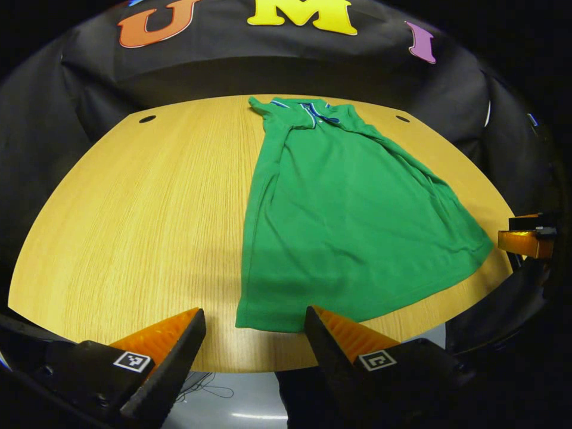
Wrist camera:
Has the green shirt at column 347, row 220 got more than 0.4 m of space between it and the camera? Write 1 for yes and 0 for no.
0
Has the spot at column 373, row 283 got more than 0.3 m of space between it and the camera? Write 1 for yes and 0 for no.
0
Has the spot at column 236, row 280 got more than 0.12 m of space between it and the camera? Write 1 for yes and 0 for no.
1
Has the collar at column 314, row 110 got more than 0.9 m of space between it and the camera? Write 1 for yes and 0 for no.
0
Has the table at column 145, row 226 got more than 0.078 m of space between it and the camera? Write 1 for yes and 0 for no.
1
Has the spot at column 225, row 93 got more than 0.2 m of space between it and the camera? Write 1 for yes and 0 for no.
1
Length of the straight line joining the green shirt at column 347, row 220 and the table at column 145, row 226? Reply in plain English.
Straight line: 0.242 m.
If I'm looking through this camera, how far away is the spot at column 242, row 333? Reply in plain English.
The spot at column 242, row 333 sits about 0.132 m away.
